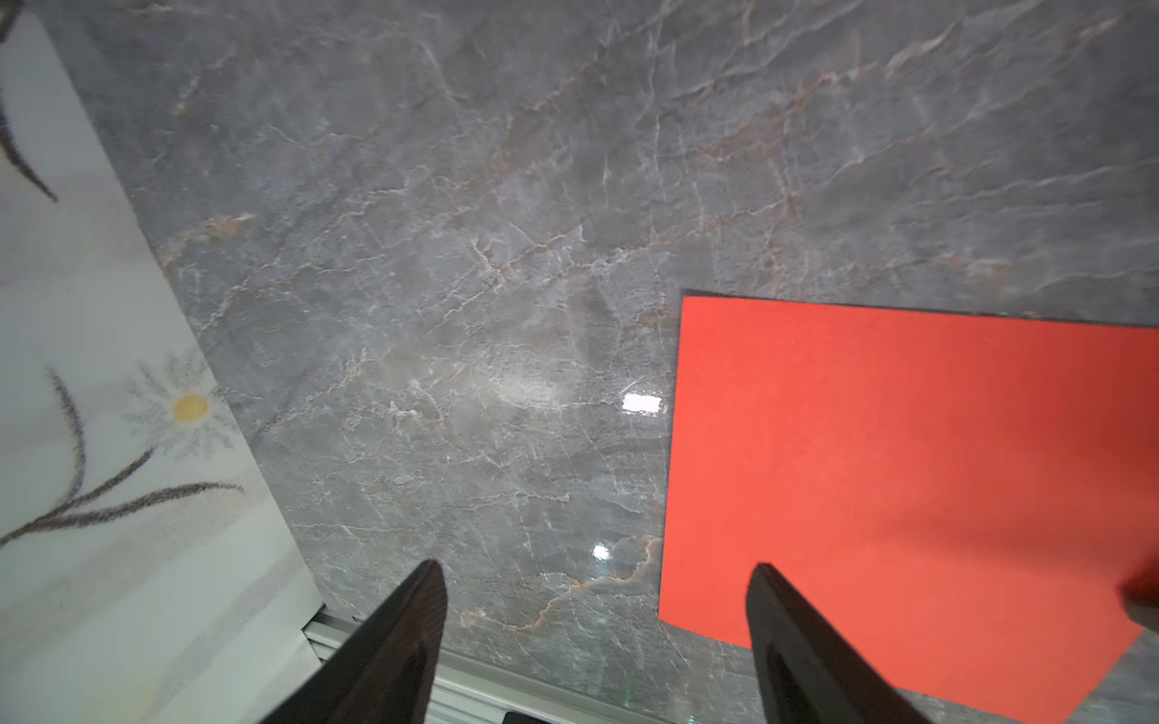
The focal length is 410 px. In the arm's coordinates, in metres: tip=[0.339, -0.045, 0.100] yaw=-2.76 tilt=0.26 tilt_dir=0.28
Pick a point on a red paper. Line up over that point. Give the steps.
Red paper: at (915, 456)
Where the gripper would land: (644, 383)
Offset right in the picture ≈ 0.108 m
Offset up in the picture ≈ -0.016 m
Picture right, in the arm's axes = (cos(yaw), sin(yaw)) = (cos(-2.76), sin(-2.76)) = (-0.928, -0.372)
Picture up, in the arm's axes = (-sin(yaw), cos(yaw)) = (0.372, -0.928)
Move = offset right * picture right + offset up * picture up = 0.108 * (-0.928, -0.372) + (-0.016) * (0.372, -0.928) = (-0.106, -0.025) m
New position = tip + move = (0.339, -0.045) + (-0.106, -0.025) = (0.233, -0.070) m
Length of the move = sqrt((-0.106)^2 + (-0.025)^2) = 0.109 m
Lined up before moving (within 0.02 m)? 0.109 >= 0.02, so no
